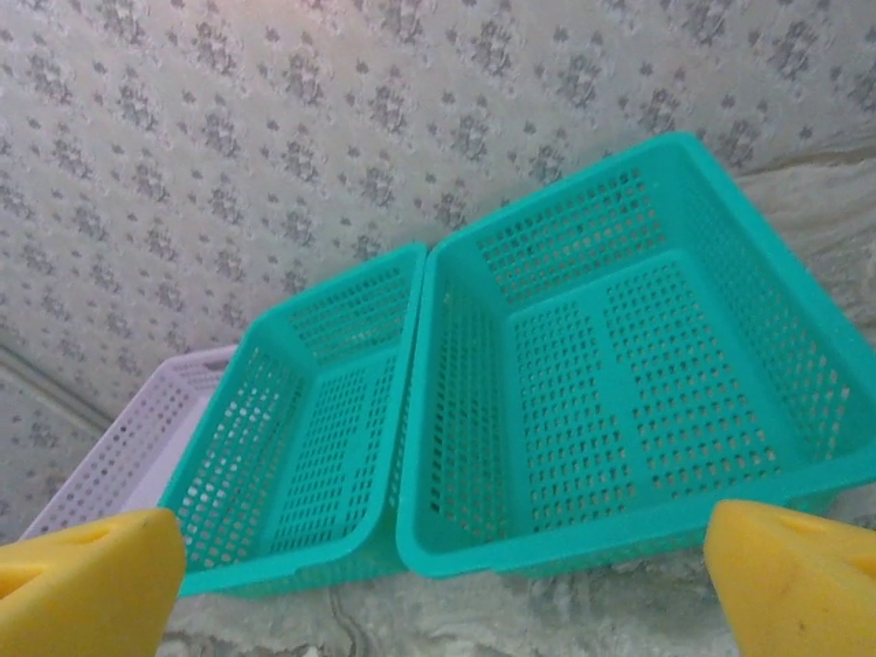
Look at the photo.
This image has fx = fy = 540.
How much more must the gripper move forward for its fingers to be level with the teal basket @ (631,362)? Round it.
0.32 m.

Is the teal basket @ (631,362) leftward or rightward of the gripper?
Right.

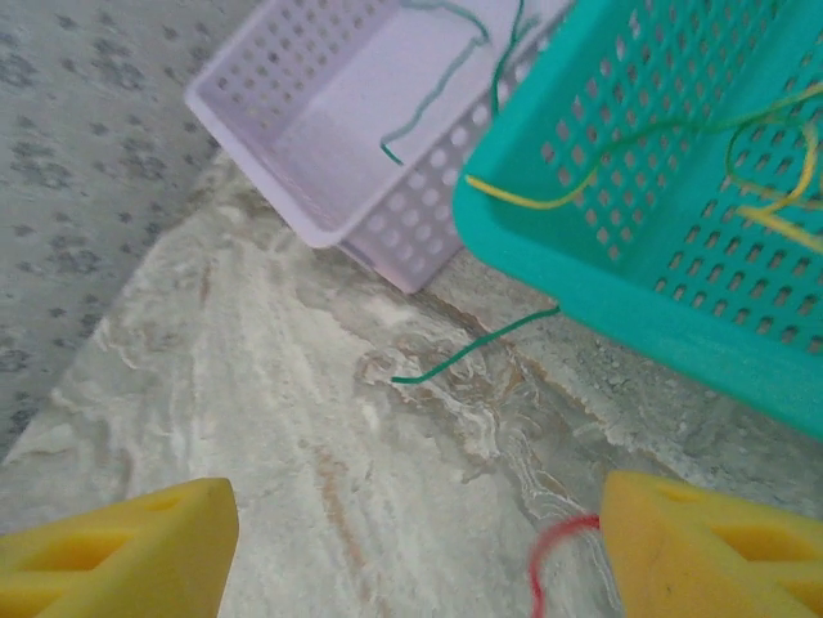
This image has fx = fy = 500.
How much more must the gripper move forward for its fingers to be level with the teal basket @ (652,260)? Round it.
0.16 m.

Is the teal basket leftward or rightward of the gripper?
Right.

